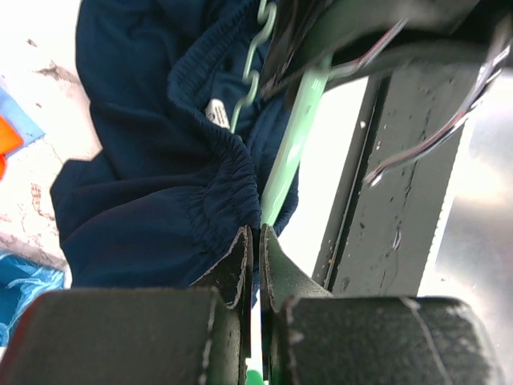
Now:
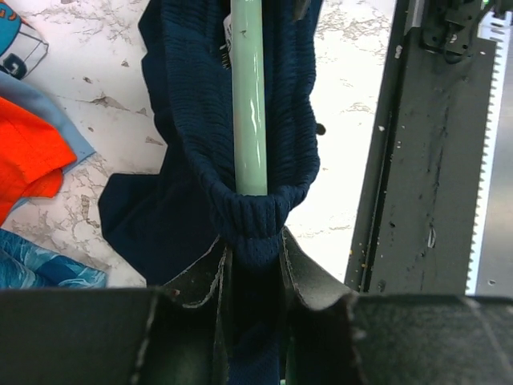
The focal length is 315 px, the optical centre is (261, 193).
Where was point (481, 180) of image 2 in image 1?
[448, 185]
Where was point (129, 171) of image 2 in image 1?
[85, 156]
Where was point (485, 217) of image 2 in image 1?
[447, 221]
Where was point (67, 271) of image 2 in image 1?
[18, 272]
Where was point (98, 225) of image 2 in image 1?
[52, 218]
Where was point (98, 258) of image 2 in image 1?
[53, 253]
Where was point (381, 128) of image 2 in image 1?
[363, 125]
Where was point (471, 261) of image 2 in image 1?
[428, 261]
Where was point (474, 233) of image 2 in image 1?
[434, 236]
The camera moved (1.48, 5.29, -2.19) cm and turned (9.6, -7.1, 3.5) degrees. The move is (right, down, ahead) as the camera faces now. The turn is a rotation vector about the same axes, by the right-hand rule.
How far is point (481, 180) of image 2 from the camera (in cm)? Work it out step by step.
Same point in image 1: (448, 185)
Lens distortion: small
With the camera's turn undone = (448, 185) rotated by (-9.6, 7.1, -3.5) degrees = (508, 226)
Shift in y = 226 - 180 = 46 px
Pixels from centre = 226 - 193 = 33 px
Depth = (focal length · move down - pixels from centre · move ahead) / shift = (315 · 5.29 - 33 · (-2.19)) / 46 = (1666.35 - (-72.27)) / 46 = 1738.62 / 46 = 37.8 cm
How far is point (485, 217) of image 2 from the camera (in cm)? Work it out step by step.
Same point in image 1: (447, 221)
Lens distortion: small
With the camera's turn undone = (447, 221) rotated by (-9.6, 7.1, -3.5) degrees = (514, 266)
Shift in y = 266 - 217 = 49 px
Pixels from centre = 266 - 193 = 73 px
Depth = (focal length · move down - pixels from centre · move ahead) / shift = (315 · 5.29 - 73 · (-2.19)) / 49 = (1666.35 - (-159.87)) / 49 = 1826.22 / 49 = 37.3 cm
